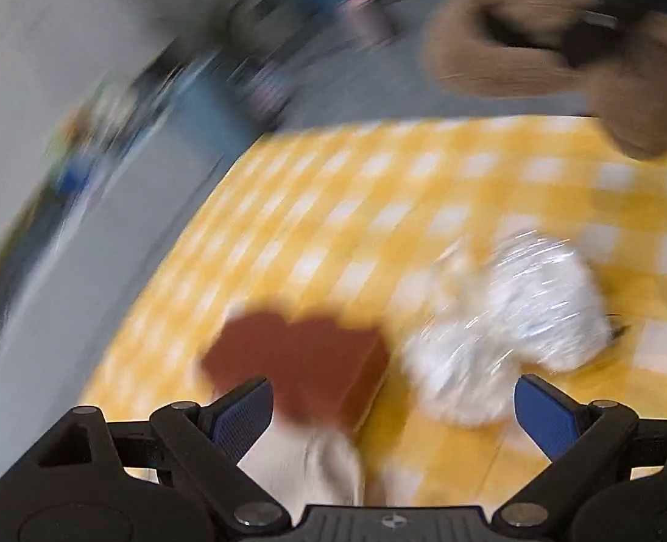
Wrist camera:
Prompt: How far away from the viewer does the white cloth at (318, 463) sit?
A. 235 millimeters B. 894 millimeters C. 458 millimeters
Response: A. 235 millimeters

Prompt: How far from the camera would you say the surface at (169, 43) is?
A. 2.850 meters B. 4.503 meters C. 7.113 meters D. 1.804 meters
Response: D. 1.804 meters

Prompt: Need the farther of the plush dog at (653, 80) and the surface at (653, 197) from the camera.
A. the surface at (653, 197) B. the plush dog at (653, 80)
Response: A. the surface at (653, 197)

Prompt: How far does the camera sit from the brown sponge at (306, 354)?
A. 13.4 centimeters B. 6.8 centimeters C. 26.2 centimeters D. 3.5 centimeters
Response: C. 26.2 centimeters

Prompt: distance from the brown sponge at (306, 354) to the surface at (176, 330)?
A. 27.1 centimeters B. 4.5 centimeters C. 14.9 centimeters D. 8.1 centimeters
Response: A. 27.1 centimeters

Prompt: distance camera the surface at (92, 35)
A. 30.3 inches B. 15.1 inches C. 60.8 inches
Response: C. 60.8 inches

